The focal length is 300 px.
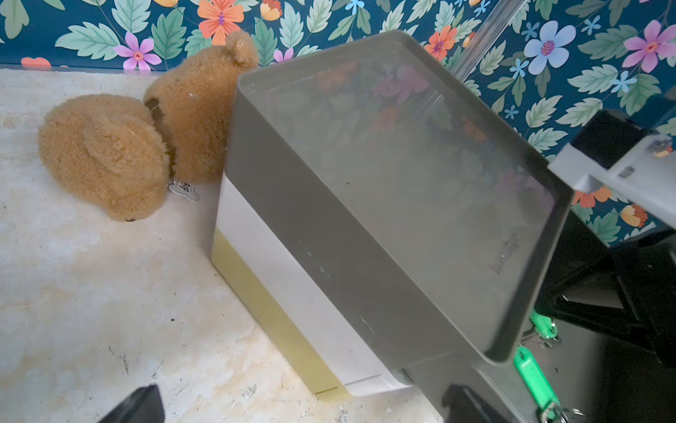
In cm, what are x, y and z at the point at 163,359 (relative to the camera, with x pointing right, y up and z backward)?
(-16.6, -13.2, -26.3)

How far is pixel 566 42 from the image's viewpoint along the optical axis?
0.668m

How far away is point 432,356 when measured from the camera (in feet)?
0.523

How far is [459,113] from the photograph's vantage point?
0.892 ft

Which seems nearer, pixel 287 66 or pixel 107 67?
pixel 287 66

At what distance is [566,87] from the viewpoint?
676mm

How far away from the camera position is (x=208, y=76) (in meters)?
0.300

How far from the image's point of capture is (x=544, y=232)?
8.62 inches

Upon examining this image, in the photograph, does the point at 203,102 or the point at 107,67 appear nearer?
the point at 203,102

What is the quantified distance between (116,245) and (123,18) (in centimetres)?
32.1

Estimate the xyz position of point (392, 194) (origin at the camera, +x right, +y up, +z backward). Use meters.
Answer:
(0.031, 0.009, -0.186)

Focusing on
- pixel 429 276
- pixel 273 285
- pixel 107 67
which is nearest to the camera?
pixel 429 276

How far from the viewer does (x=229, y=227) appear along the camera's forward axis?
25.6 cm

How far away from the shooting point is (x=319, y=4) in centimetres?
54.1

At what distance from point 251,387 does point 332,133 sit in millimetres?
240

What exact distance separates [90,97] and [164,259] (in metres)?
0.162

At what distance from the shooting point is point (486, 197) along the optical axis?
8.59 inches

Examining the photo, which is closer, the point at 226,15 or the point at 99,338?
the point at 99,338

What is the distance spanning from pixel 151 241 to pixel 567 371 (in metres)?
0.405

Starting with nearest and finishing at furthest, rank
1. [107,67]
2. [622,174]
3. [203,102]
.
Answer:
[622,174] → [203,102] → [107,67]

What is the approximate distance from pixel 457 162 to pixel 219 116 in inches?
9.12

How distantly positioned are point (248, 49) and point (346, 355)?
0.278m

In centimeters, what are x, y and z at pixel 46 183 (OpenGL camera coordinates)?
(-32.4, 2.9, -30.5)
